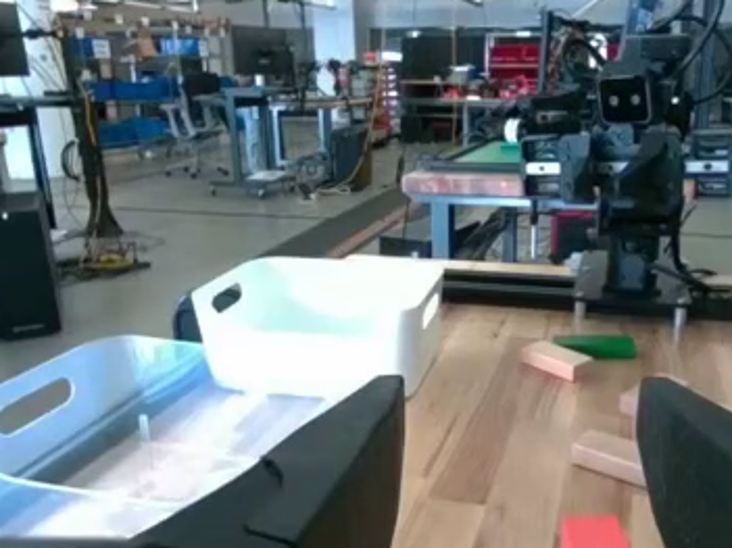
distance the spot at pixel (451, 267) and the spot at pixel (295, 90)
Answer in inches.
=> 161.5 inches
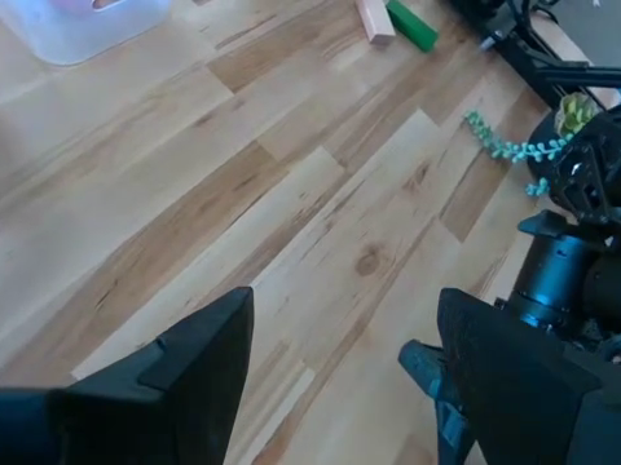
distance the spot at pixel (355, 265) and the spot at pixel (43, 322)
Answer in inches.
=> 9.5 inches
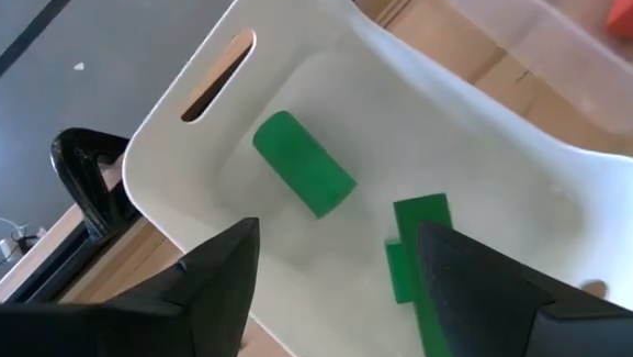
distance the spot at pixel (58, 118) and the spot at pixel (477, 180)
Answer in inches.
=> 64.0 inches
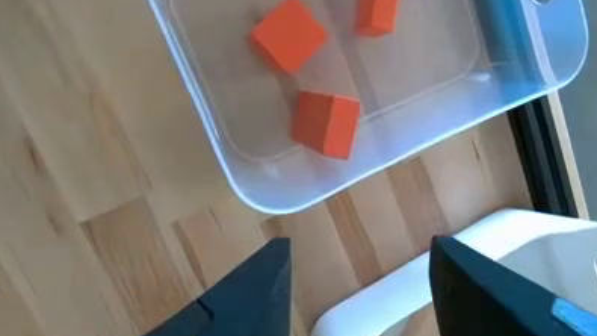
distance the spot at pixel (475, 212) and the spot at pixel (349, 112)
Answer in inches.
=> 6.0 inches
